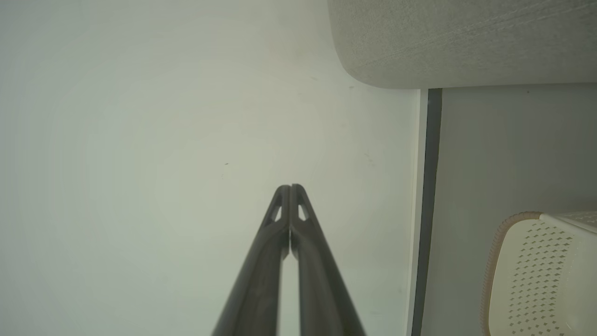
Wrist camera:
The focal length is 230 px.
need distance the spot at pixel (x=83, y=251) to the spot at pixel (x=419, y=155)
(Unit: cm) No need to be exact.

99 centimetres.

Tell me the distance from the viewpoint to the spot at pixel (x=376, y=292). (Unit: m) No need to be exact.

0.79 metres.

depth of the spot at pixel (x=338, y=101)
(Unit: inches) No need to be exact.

23 inches.

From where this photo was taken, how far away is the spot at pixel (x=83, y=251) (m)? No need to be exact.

0.61 metres.

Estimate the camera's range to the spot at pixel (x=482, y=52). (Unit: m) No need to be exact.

0.17 metres.

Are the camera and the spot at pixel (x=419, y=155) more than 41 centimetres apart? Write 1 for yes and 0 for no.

1

